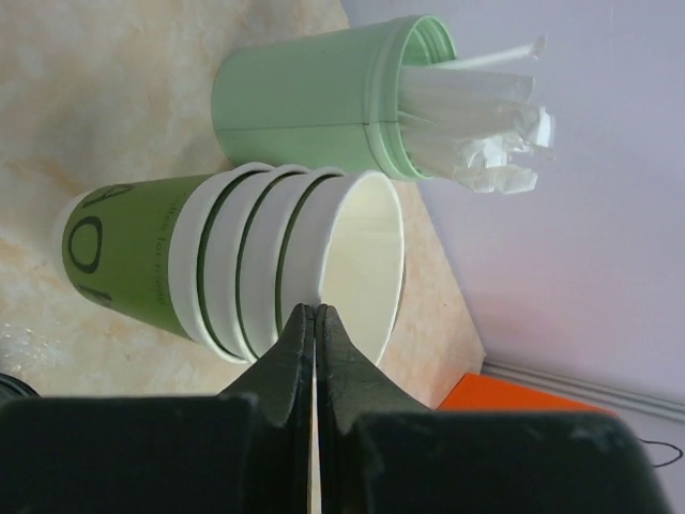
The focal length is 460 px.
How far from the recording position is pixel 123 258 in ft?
0.627

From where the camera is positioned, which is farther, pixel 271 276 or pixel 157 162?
pixel 157 162

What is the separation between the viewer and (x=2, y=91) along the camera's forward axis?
23.2 cm

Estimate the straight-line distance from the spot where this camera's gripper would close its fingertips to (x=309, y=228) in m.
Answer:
0.029

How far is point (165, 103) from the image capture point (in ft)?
1.034

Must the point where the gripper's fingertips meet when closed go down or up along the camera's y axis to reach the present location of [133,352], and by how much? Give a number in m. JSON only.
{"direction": "down", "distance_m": 0.048}

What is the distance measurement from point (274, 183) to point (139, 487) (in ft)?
0.507

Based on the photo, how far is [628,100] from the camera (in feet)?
1.508

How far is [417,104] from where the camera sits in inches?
10.45

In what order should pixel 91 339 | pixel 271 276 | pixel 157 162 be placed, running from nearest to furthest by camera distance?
1. pixel 271 276
2. pixel 91 339
3. pixel 157 162

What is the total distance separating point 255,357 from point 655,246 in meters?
0.618

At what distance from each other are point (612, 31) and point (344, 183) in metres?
0.383

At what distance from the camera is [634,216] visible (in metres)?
0.582

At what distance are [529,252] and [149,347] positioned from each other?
1.911 feet

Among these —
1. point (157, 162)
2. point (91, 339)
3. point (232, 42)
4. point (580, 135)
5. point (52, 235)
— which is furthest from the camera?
point (580, 135)

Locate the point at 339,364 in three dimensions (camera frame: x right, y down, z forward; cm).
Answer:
(-0.1, 2.2, 9.4)

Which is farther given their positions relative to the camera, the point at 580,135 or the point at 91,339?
the point at 580,135

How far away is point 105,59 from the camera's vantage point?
276 millimetres

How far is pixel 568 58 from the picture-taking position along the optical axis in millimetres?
448

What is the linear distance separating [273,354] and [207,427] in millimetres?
69

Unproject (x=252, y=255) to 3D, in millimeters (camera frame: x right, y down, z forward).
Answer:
(-32, -1, 159)

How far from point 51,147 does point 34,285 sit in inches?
3.17

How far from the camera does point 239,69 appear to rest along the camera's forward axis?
0.342m

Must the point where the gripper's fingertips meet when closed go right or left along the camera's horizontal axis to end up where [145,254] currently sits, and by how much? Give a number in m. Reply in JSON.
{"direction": "left", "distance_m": 0.071}

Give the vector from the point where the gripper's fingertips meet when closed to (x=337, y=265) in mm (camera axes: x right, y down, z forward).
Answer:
(6, -16, 60)

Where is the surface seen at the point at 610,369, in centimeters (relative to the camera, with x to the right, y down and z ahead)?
(53.3, 22.6, 94.8)

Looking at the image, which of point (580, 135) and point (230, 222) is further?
point (580, 135)
